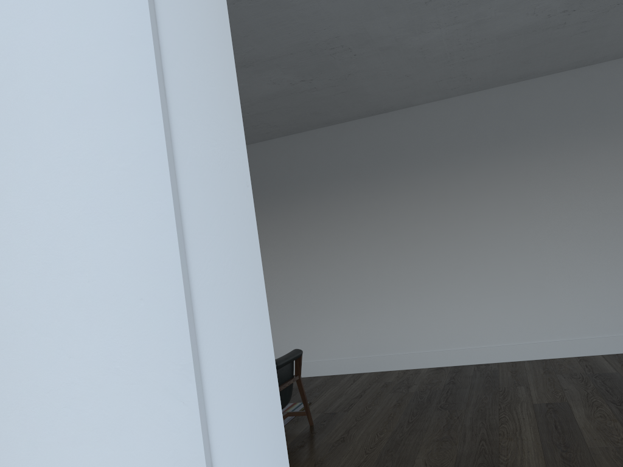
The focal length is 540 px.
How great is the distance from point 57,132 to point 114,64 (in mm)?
271

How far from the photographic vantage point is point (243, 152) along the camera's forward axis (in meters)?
1.36

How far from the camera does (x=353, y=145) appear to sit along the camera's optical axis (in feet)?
22.9

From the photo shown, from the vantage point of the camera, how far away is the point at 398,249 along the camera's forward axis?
6757 mm

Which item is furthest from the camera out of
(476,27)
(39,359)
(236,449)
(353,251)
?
(353,251)

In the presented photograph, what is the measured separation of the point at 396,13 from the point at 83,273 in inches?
134

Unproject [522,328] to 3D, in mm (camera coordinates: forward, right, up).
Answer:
(6263, 2454, -1098)

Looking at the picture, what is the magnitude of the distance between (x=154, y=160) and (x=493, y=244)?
18.3ft

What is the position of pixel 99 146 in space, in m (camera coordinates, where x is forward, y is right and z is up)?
(1.53, -0.60, 0.25)

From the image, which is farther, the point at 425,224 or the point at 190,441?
the point at 425,224

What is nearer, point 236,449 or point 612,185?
point 236,449

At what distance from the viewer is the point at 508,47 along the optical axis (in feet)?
17.0

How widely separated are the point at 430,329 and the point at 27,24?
19.0 ft

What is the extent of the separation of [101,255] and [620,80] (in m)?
6.26

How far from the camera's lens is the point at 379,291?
22.4 ft

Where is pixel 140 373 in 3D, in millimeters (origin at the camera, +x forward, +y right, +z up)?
(1472, -467, -381)

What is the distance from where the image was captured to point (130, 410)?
58.3 inches

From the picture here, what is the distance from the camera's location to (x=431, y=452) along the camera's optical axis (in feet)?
12.4

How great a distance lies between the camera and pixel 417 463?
3.61m

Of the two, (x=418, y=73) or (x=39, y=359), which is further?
(x=418, y=73)

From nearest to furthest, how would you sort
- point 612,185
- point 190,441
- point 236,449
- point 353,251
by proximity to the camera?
point 236,449 < point 190,441 < point 612,185 < point 353,251

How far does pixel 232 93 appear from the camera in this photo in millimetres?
1354

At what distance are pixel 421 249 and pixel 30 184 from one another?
18.1 feet
